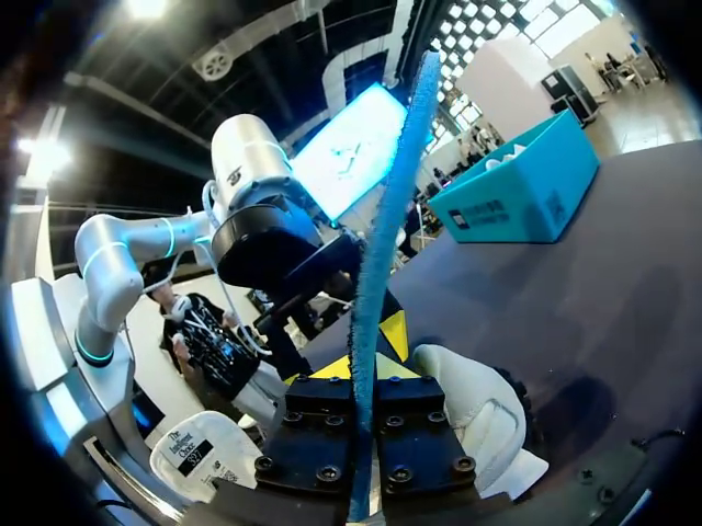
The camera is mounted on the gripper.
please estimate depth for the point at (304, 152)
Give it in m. 1.658 metres.
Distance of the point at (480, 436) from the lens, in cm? 7.7 centimetres.
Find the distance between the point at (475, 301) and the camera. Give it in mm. 324 millimetres.
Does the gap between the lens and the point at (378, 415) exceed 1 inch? Yes.
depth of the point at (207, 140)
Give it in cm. 376.0 centimetres.
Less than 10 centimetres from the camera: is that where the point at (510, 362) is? No.
